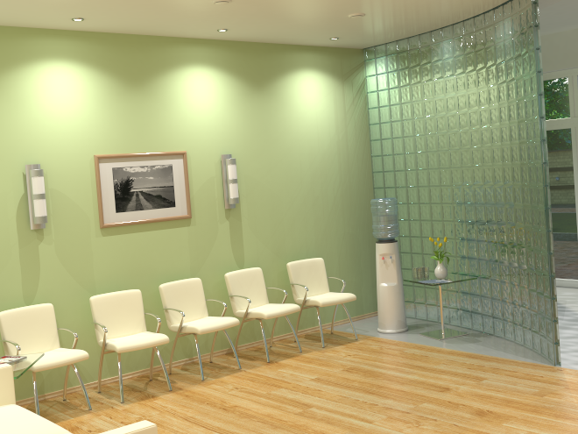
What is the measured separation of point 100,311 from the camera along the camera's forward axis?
729cm

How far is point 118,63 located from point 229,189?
1.71m

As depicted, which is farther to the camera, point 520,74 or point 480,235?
point 480,235

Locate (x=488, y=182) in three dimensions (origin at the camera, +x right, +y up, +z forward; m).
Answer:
(2.07, 0.35, 7.96)

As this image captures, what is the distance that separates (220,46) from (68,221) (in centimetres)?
249

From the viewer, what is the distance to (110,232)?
7.59 meters

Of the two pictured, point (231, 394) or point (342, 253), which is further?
point (342, 253)

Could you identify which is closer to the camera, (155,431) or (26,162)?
(155,431)

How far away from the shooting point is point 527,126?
7.03 metres

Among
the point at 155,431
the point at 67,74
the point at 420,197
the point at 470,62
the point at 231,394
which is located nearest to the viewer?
the point at 155,431

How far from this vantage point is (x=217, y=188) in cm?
833

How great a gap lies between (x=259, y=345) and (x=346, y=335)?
98 centimetres

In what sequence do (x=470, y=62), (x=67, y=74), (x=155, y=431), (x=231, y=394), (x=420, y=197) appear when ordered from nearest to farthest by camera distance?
(x=155, y=431)
(x=231, y=394)
(x=67, y=74)
(x=470, y=62)
(x=420, y=197)

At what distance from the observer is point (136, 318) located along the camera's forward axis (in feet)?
24.4

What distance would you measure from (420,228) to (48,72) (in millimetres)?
4457

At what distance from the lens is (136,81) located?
7.74 meters

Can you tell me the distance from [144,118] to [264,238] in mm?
1915

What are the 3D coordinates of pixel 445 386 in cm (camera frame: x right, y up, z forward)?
(131, -142, 650)

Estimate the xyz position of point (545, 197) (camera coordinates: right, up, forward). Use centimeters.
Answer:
(225, 17, 671)

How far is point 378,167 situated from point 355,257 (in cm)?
115

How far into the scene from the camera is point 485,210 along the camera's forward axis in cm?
806

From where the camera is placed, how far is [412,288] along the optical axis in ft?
30.7

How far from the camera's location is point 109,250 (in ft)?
24.9
